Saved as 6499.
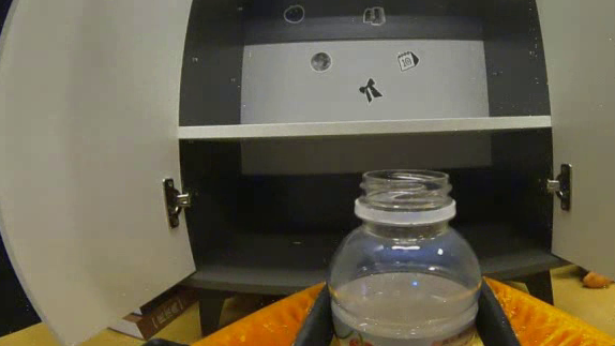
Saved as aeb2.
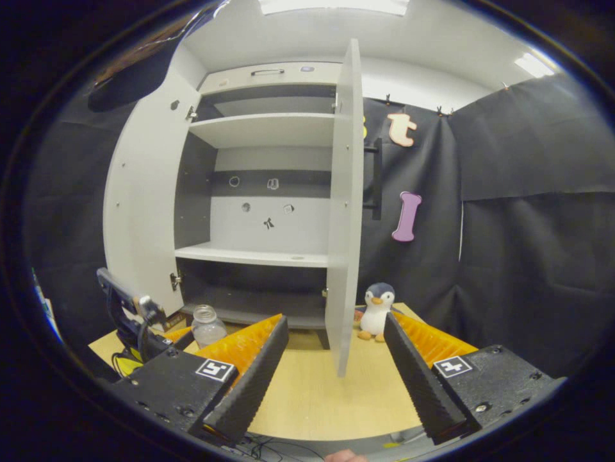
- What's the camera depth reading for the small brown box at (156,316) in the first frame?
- Relative to the camera, the small brown box at (156,316) in the first frame sits at a depth of 45.1 centimeters.
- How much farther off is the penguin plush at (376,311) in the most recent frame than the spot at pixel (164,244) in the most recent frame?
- The distance from the camera to the penguin plush at (376,311) in the most recent frame minus the distance to the spot at pixel (164,244) in the most recent frame comes out to 16.6 centimeters.
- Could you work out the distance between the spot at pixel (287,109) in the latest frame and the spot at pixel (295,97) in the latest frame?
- The vector from the spot at pixel (287,109) in the latest frame to the spot at pixel (295,97) in the latest frame has a length of 10.4 centimeters.
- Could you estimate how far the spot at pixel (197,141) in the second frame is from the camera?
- From where the picture was taken, the spot at pixel (197,141) in the second frame is about 59.9 centimeters away.
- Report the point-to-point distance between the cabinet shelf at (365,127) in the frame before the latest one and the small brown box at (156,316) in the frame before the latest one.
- Measured point to point, the cabinet shelf at (365,127) in the frame before the latest one and the small brown box at (156,316) in the frame before the latest one are 44.3 centimeters apart.
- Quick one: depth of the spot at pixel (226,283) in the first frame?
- As far as I can tell, the spot at pixel (226,283) in the first frame is 38.2 centimeters from the camera.
